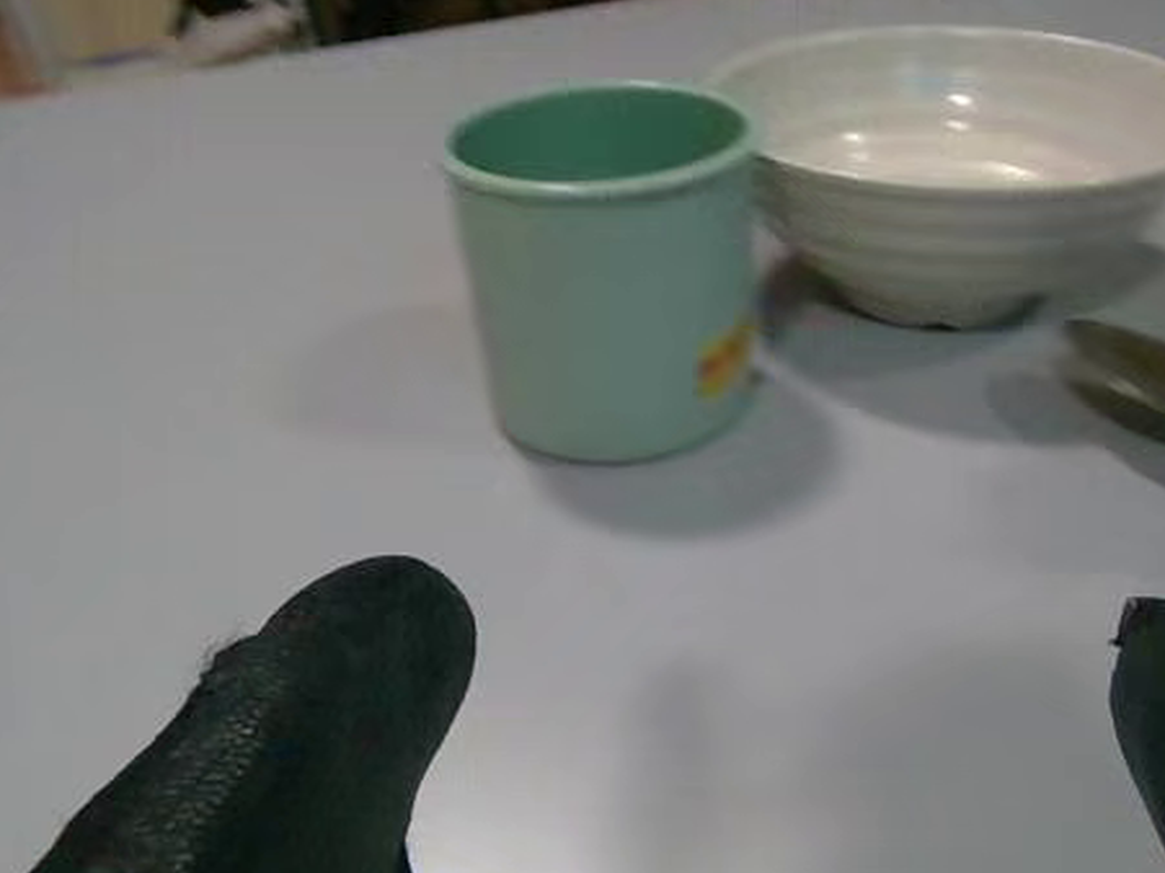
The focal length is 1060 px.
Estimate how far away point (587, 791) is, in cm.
21.9
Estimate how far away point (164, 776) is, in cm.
6.4
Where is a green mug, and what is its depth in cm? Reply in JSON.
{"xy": [608, 262], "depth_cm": 26.5}
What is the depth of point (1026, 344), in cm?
34.4
